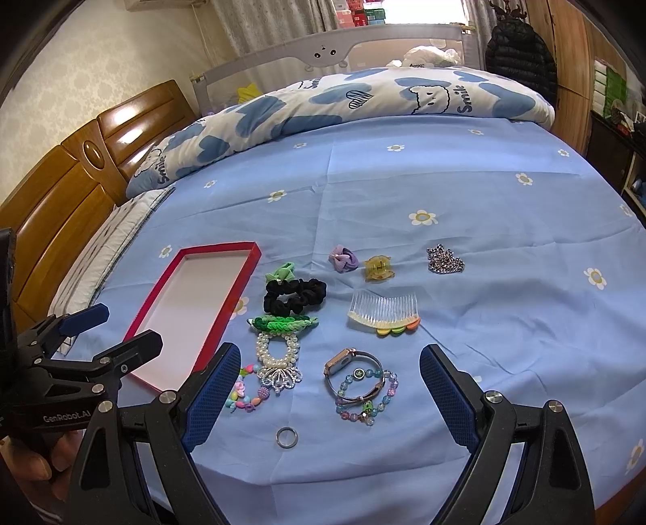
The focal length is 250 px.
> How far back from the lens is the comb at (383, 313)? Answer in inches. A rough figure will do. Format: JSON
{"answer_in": 12}
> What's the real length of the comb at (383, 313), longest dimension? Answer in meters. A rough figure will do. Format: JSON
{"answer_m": 0.09}
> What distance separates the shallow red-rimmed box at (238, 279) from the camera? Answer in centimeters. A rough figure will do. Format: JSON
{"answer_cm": 37}
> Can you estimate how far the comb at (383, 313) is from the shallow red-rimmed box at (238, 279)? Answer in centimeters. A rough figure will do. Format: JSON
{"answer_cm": 22}
